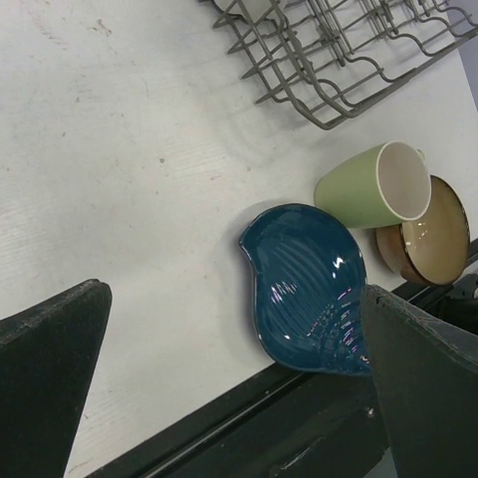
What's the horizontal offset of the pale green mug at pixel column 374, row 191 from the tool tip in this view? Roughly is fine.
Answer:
12 cm to the right
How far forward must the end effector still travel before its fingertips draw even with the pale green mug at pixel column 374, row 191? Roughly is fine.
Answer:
21 cm
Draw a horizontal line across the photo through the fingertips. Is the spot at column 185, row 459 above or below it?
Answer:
below
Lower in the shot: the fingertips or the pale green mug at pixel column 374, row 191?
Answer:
the fingertips
